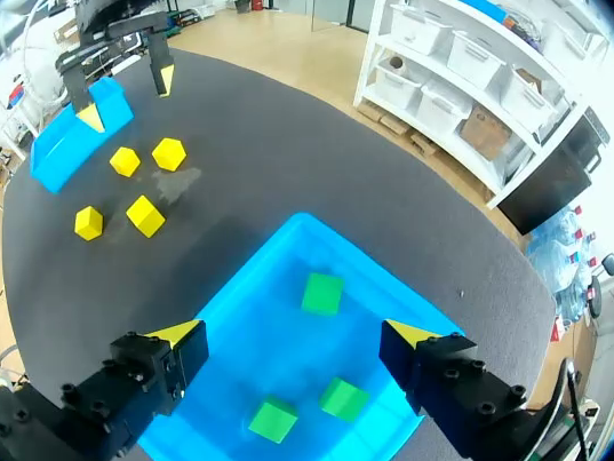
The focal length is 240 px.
Can you estimate how wide the green cubes actually is, in m?
Answer: 0.03 m.
Give me the depth of the green cubes. Answer in m.
Answer: 0.20 m.
